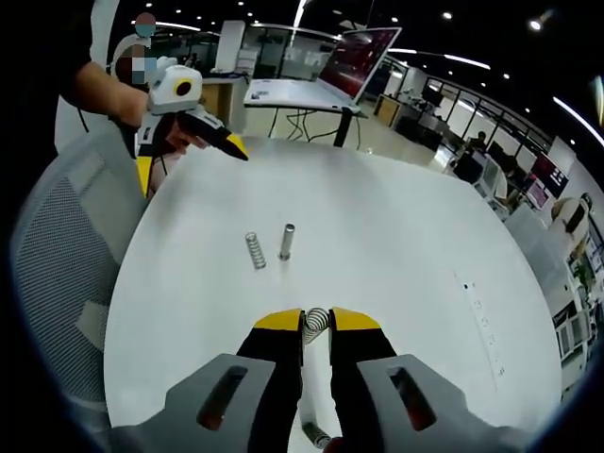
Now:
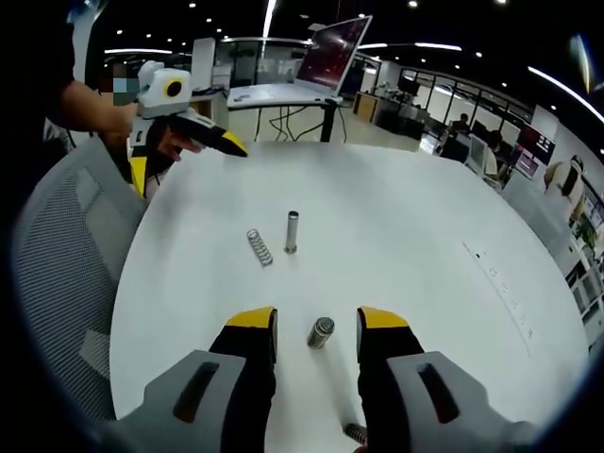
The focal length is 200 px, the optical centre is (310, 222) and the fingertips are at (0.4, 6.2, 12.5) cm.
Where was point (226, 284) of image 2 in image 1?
[219, 282]
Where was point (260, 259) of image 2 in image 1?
[254, 262]
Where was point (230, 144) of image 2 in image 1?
[233, 147]
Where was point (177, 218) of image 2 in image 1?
[179, 210]
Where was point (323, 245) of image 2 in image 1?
[316, 256]
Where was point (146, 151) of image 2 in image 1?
[152, 150]
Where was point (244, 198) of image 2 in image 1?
[247, 199]
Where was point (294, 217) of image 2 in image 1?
[291, 230]
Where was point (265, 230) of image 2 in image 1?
[263, 234]
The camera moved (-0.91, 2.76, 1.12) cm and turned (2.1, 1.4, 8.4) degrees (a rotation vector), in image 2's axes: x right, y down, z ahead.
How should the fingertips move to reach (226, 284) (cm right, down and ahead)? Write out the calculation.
Same point in image 1: (219, 282)
Lens distortion: too large to triangulate
Estimated depth ≈ 20.2 cm
Right of the camera ≈ -9.5 cm
Down from the camera ≈ 7.0 cm
From the fingertips = (right, down, depth) − fingertips = (-9.5, 7.0, 20.2) − (0.4, 6.2, 12.5) = (-9.9, 0.8, 7.7) cm
Between the fingers? no
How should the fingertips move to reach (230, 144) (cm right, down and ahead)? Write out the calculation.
Same point in image 1: (233, 147)
Lens distortion: too large to triangulate
Estimated depth ≈ 25.3 cm
Right of the camera ≈ -11.3 cm
Down from the camera ≈ -11.0 cm
From the fingertips = (right, down, depth) − fingertips = (-11.3, -11.0, 25.3) − (0.4, 6.2, 12.5) = (-11.7, -17.2, 12.8) cm
Between the fingers? no
